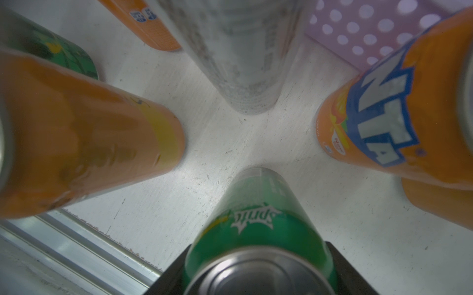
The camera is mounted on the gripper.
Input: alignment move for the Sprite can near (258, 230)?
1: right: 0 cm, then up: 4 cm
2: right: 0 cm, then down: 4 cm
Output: 1
